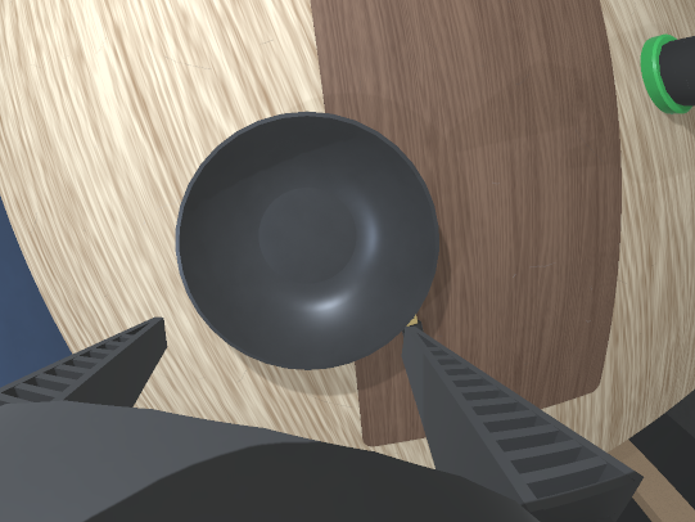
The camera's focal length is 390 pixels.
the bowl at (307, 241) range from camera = 0.310 m
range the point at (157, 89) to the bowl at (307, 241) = 0.180 m
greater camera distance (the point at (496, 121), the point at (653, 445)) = the point at (653, 445)
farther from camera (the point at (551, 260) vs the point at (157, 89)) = the point at (551, 260)
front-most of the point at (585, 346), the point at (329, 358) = the point at (329, 358)
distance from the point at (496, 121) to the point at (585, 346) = 0.263 m
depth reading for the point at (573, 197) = 0.325 m
